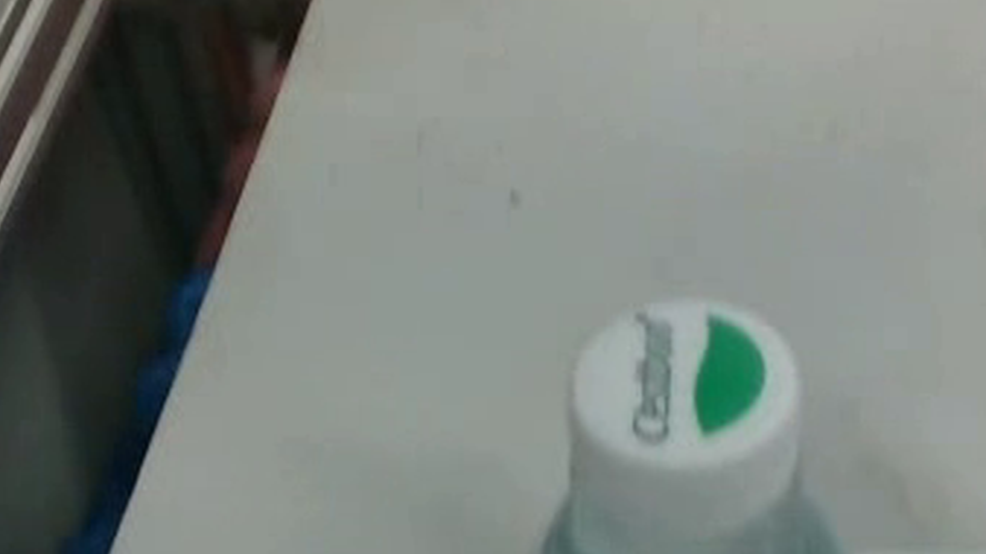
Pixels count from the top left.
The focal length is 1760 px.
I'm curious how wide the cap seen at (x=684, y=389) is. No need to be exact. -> 33 millimeters
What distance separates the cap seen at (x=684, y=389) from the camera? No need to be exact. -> 265 millimeters
